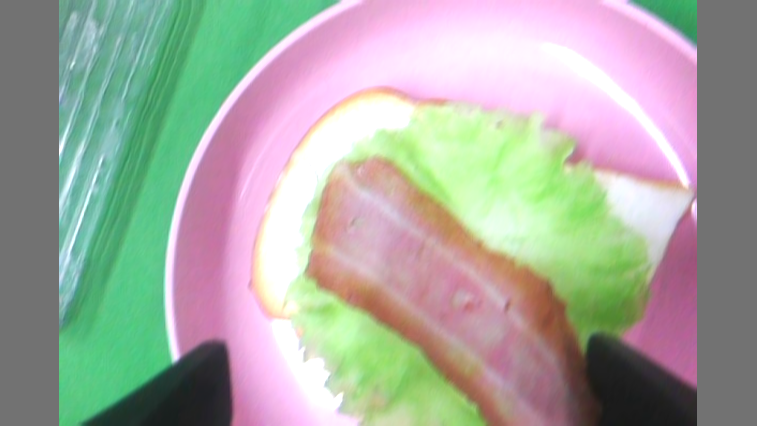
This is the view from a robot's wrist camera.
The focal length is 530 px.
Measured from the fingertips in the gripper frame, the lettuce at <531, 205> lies 45 millimeters to the right, 18 millimeters up and 70 millimeters forward.
